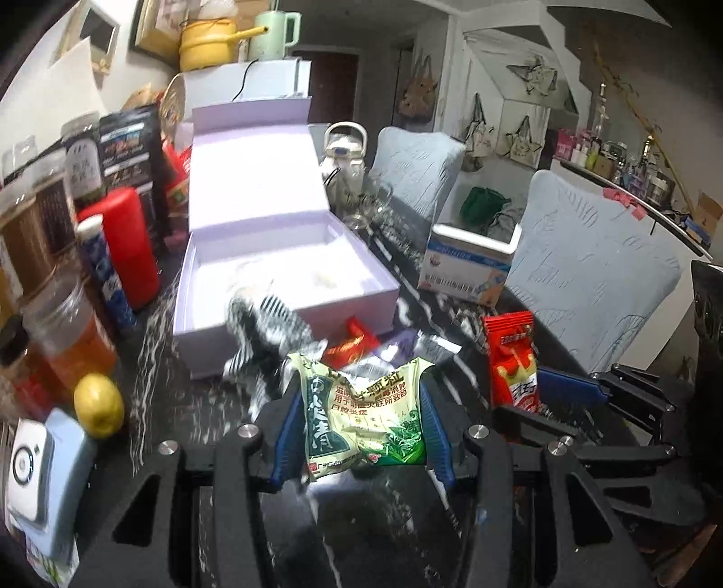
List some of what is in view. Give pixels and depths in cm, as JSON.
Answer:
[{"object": "box", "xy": [289, 272], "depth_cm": 37.8}, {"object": "green pack", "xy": [366, 425], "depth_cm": 10.8}]

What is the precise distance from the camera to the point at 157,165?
305 mm

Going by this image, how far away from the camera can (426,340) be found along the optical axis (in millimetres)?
257

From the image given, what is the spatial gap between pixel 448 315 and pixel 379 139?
2.612ft

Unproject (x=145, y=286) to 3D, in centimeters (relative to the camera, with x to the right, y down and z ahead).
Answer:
(-28.4, -2.6, 28.7)

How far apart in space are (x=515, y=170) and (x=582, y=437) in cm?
245.2

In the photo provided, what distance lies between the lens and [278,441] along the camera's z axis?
76mm

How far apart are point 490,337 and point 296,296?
0.824 ft

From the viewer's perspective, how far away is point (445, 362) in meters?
0.280

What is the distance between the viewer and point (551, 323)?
1.671 ft

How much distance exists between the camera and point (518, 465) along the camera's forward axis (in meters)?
0.065

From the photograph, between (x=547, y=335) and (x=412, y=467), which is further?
(x=547, y=335)

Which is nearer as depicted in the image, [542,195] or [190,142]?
[190,142]

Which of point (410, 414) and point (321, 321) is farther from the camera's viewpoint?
point (321, 321)

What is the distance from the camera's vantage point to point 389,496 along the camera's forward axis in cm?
16.9

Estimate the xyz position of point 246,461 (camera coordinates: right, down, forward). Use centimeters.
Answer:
(-3.2, 4.4, 6.6)

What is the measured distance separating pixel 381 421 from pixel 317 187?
40.7 cm

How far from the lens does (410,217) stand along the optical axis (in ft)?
2.017
